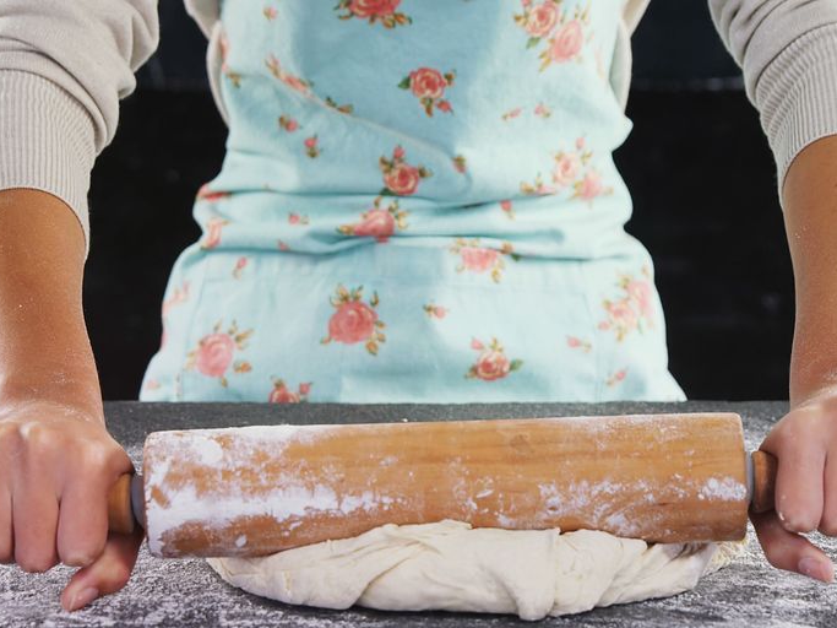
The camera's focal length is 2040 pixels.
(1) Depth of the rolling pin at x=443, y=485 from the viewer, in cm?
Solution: Roughly 84.7 cm.
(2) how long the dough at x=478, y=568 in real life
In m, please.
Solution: Roughly 0.214 m.
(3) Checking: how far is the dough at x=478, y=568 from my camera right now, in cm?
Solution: Roughly 82.9 cm.
